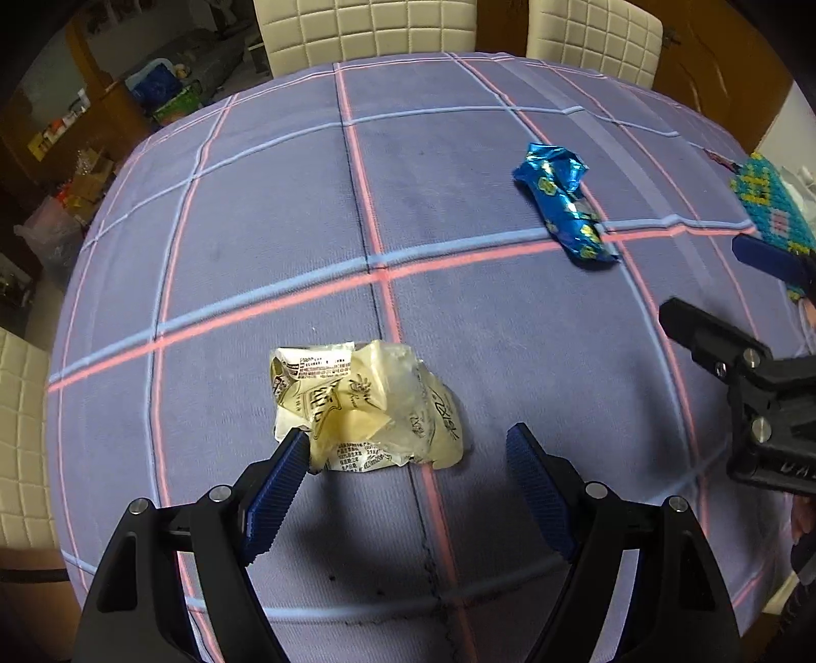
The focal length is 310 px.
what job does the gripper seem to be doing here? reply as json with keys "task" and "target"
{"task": "picking up litter from a table", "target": "crumpled wrapper"}

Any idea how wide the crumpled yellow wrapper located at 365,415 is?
2.8 inches

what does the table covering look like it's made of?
woven fabric

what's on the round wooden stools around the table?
they're cream padded chairs, not wooden stools

